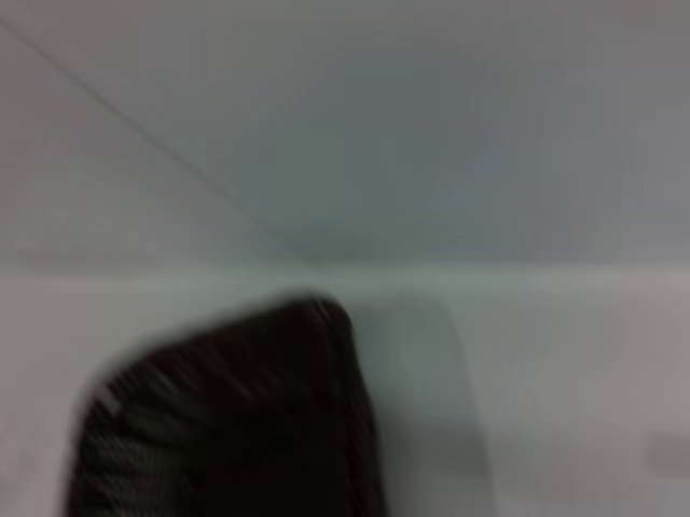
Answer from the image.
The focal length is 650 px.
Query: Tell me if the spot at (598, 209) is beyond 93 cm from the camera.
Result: No
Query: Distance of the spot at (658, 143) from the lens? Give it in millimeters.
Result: Approx. 397 mm
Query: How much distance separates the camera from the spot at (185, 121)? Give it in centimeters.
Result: Approx. 45.3 cm
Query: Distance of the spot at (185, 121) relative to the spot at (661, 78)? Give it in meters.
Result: Approx. 0.298 m
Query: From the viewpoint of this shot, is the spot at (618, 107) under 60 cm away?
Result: Yes
